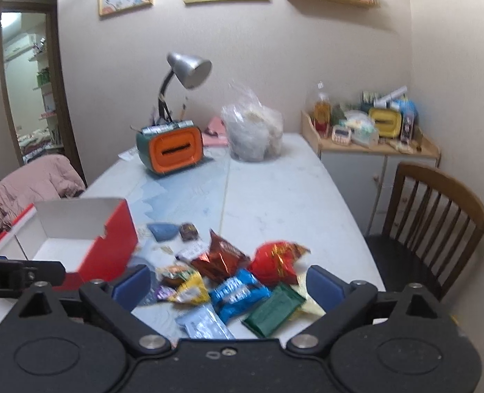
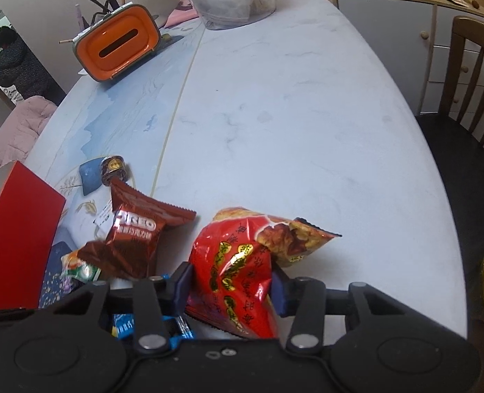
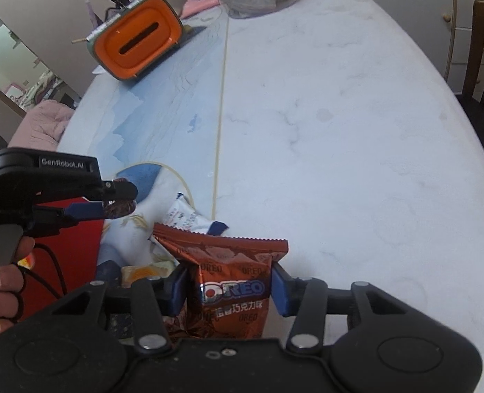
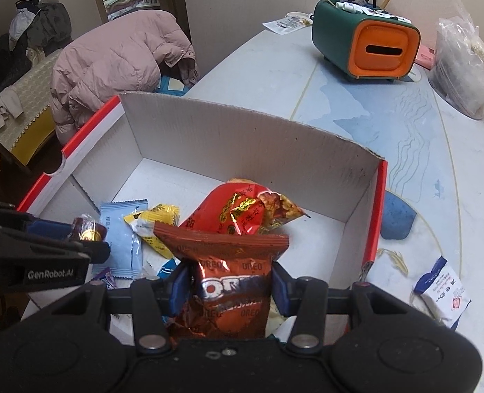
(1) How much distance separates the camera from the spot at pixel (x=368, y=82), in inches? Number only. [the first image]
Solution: 42
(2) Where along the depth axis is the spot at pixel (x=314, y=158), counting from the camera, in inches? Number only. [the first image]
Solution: 35
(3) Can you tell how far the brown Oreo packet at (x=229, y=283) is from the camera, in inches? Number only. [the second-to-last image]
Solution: 5
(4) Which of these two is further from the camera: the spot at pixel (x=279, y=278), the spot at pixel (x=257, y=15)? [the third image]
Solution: spot at pixel (x=257, y=15)
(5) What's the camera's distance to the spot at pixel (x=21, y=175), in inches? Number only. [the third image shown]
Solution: 4
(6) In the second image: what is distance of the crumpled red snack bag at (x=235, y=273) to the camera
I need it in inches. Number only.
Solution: 5
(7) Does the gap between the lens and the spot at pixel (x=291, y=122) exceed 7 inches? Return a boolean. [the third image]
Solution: true
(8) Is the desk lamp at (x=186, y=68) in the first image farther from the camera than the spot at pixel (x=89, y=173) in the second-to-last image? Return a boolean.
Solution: true
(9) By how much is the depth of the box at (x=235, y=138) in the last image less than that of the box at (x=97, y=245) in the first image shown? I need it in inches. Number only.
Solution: 4
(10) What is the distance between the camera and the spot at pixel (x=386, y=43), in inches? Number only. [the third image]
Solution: 11
